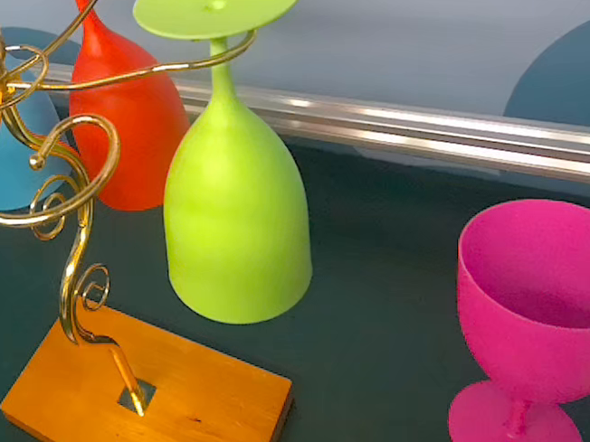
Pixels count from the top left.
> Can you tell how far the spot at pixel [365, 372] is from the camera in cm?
54.4
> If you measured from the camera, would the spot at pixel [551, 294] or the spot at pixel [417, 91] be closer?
spot at pixel [551, 294]
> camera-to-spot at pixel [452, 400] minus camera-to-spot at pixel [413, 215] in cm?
-11.7
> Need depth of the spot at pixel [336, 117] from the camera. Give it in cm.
65.4
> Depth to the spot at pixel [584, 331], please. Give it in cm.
37.4
